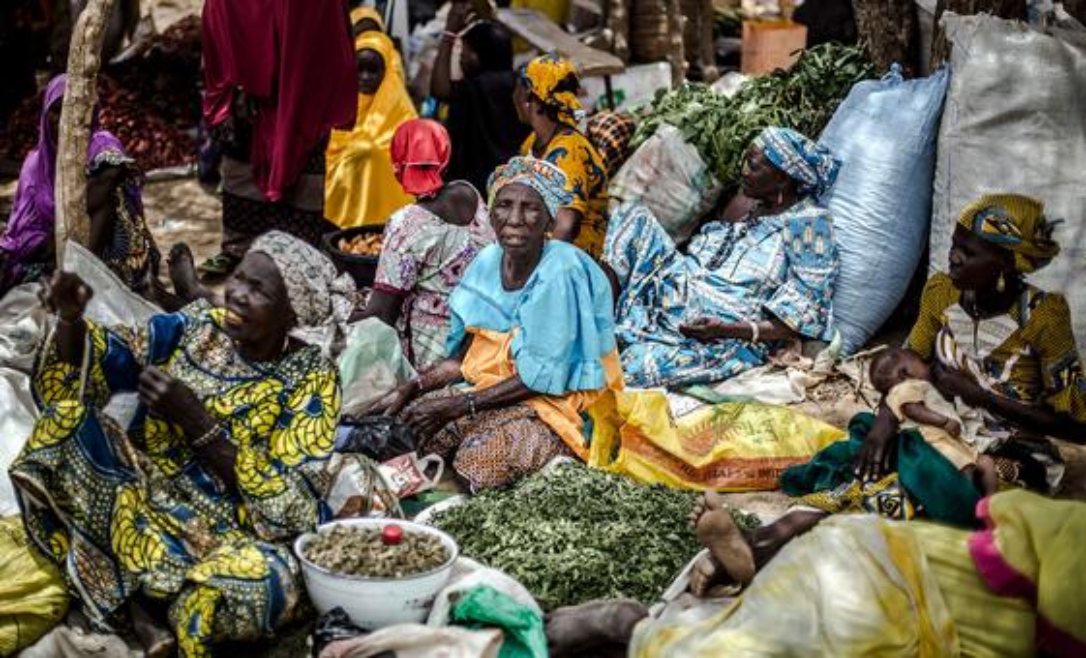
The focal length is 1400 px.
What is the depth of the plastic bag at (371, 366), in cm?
517.6
